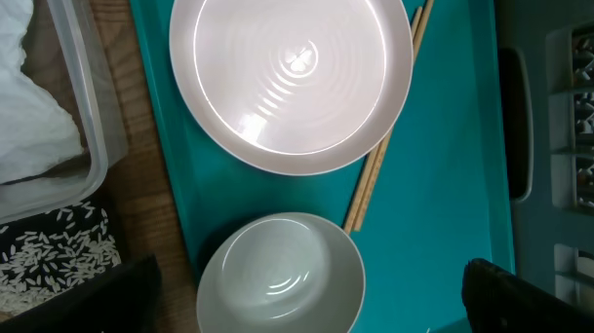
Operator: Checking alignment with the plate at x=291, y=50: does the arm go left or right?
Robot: left
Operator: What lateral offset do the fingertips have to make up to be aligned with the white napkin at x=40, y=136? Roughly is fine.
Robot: 7 inches to the left
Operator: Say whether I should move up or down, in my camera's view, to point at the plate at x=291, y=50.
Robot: up
